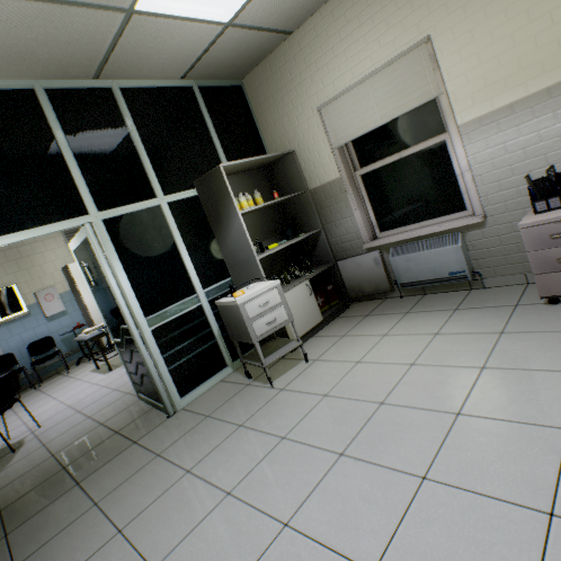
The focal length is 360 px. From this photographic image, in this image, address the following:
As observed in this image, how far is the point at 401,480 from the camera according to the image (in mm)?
1819

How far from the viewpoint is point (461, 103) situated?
321 cm

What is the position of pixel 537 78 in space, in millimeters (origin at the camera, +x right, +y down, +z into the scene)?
(2030, -1602, 2817)

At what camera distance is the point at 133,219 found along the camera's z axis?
354 cm

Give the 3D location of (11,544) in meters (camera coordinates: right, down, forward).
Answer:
(-1.83, 1.79, 2.50)

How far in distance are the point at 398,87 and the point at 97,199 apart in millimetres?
3083

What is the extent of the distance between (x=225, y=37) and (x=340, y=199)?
2.15 m

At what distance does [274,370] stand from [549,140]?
3.13 m

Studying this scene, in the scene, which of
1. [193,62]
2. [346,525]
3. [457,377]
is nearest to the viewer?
[346,525]

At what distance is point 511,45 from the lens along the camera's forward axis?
2.84m

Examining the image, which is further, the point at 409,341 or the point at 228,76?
the point at 228,76

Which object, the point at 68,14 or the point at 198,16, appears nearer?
the point at 68,14

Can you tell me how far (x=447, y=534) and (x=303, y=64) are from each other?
4368mm

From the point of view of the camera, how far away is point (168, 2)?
2739mm

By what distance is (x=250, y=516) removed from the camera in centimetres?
195

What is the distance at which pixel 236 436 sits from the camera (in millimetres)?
2757

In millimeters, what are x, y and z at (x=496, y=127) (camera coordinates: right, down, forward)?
(1876, -1335, 3119)

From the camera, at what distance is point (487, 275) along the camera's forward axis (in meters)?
3.65

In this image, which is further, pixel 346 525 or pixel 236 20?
pixel 236 20

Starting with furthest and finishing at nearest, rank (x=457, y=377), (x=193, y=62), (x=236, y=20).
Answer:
(x=193, y=62) > (x=236, y=20) > (x=457, y=377)

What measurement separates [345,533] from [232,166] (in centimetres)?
330

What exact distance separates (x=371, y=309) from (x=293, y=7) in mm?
3318

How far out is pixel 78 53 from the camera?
292cm
